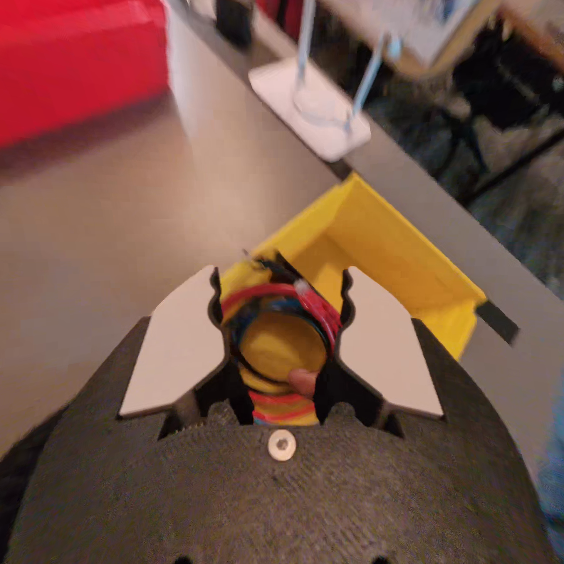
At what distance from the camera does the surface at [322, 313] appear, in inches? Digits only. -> 8.7
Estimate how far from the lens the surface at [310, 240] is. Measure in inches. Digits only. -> 13.9
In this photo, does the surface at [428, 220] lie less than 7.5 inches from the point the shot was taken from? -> no
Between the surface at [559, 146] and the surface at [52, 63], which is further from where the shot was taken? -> surface at [559, 146]
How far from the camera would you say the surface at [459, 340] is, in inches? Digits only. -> 9.8
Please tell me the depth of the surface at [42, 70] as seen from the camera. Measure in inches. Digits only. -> 10.5
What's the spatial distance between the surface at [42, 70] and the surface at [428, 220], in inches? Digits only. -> 23.3
